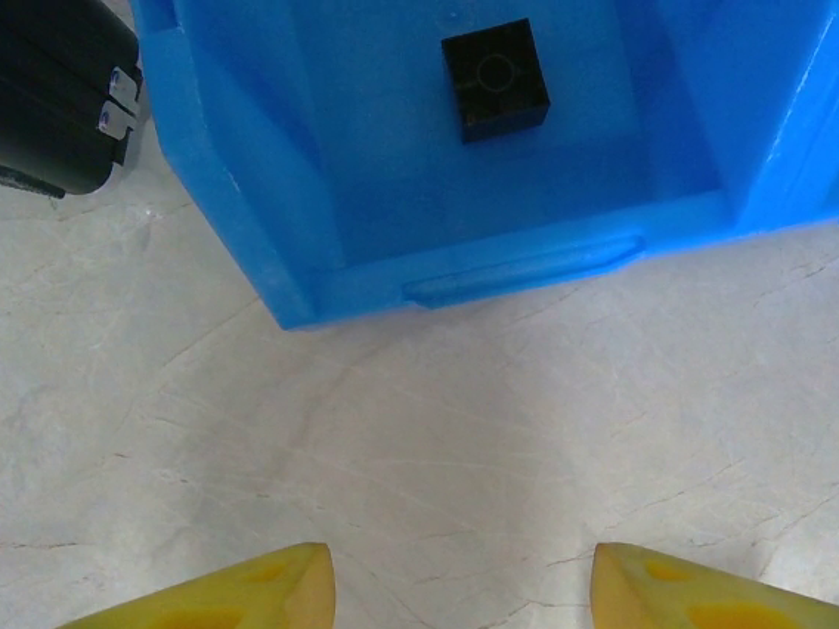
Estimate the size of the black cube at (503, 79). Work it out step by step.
True span ≈ 3.1 cm
Endpoints: (455, 91), (541, 70)
Apparent span = √((541 - 455)² + (91 - 70)²) = 89 px
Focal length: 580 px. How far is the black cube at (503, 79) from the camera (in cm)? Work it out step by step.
Depth = focal length × true span / apparent span = 580 × 3.1 / 89 = 20.2 cm
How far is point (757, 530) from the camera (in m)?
0.229
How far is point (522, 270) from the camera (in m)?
0.181
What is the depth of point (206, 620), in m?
0.070
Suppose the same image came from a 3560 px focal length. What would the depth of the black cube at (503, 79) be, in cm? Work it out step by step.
Depth = focal length × true span / apparent span = 3560 × 3.1 / 89 = 124.0 cm
